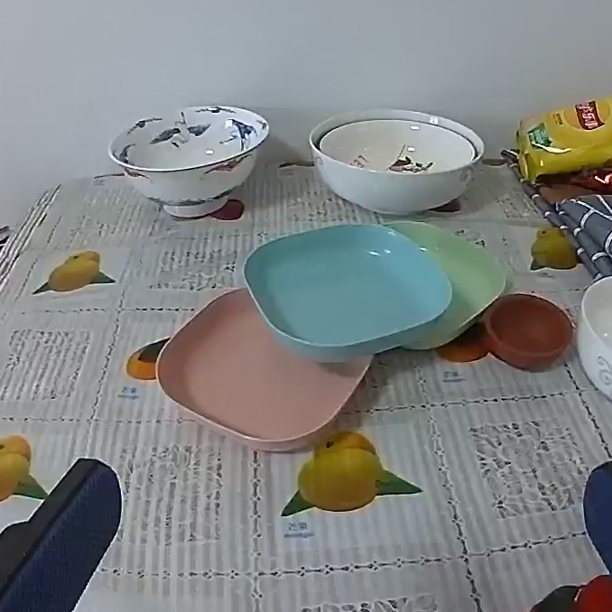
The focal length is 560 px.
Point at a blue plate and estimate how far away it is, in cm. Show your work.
Pixel: (340, 292)
Opposite edges: (259, 308), (443, 271)
Size in the image = √((443 - 259)² + (308 - 271)²) = 188 px
Real size ≈ 14.2 cm
Distance from the camera = focal length · real size / size in the image = 560 · 14.2 / 188 = 42.3 cm
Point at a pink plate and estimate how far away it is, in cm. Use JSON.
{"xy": [225, 365], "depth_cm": 41.2}
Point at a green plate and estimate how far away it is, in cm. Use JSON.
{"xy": [476, 275], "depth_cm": 48.5}
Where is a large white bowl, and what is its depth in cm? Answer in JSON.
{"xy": [440, 149], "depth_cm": 65.7}
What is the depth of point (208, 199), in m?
0.563
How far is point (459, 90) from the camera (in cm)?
69.1
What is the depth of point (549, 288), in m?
0.507
